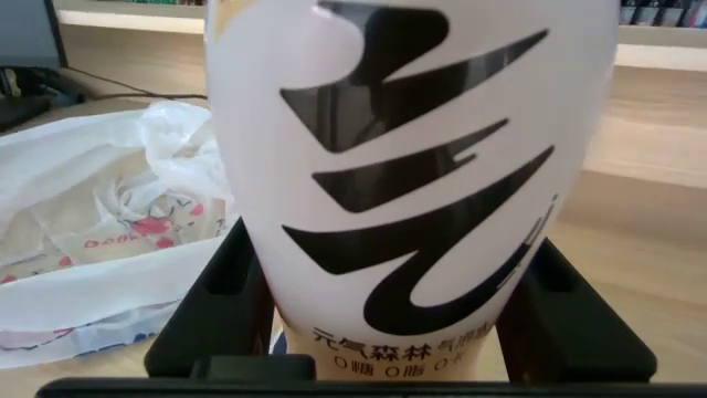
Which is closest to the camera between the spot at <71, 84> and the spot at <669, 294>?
The spot at <669, 294> is nearer.
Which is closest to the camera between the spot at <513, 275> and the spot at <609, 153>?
The spot at <513, 275> is nearer.
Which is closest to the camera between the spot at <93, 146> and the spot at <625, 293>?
The spot at <625, 293> is nearer.
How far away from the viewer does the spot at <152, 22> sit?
Looks like 49.9 cm.
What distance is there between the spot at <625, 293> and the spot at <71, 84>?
Best guess: 95.6 cm.
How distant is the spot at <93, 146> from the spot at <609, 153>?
I'd say 61.6 cm.
